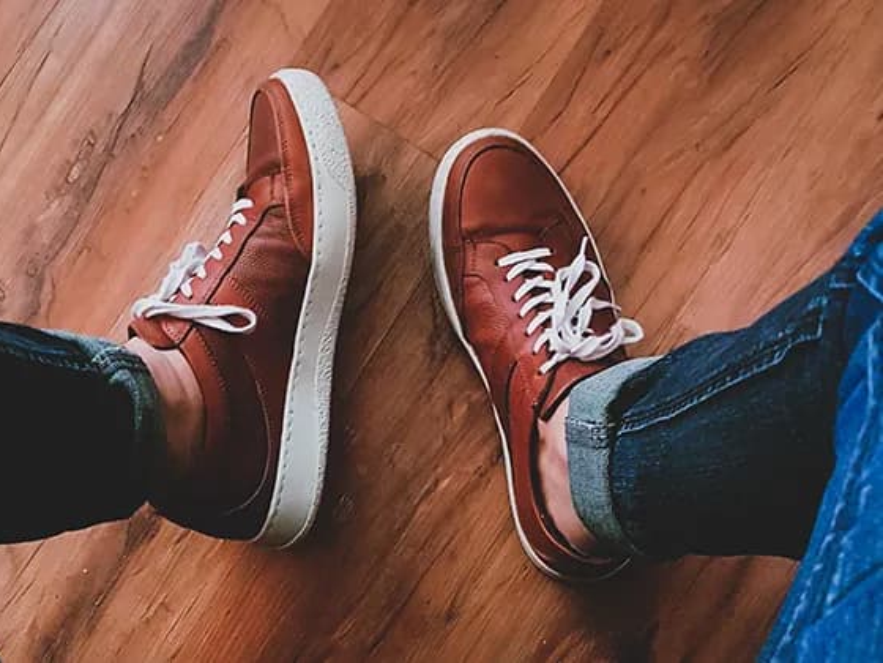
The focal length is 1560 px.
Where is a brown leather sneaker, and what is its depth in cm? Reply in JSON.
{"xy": [264, 325], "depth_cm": 97.1}
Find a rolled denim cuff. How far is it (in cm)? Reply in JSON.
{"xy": [598, 450], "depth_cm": 86.5}
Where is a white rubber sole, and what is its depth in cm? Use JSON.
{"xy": [312, 316], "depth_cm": 98.8}
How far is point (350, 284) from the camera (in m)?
1.015
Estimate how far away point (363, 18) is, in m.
1.021
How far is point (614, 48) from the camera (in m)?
1.011
